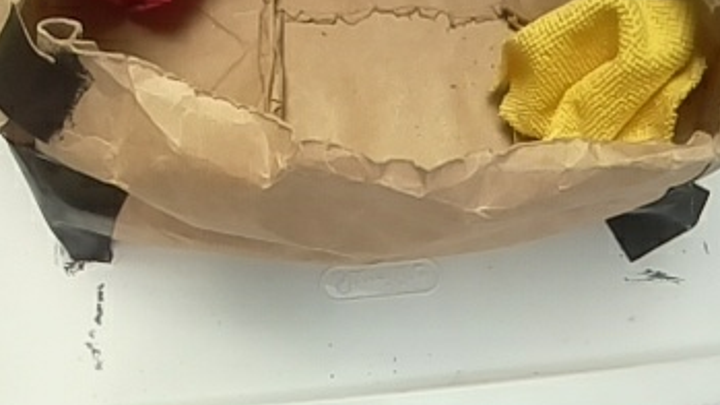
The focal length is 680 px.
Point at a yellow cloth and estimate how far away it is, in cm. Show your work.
Location: (601, 69)
Edges: (503, 63), (703, 68)
Apparent span = √((703 − 503)² + (68 − 63)²) = 200 px
Actual span ≈ 7.0 cm
Depth = focal length × actual span ÷ apparent span = 680 × 7.0 ÷ 200 = 23.8 cm
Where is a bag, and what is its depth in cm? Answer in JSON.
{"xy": [304, 38], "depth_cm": 29.1}
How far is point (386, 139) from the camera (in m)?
0.29
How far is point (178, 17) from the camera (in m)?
0.29
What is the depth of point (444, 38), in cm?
29.1
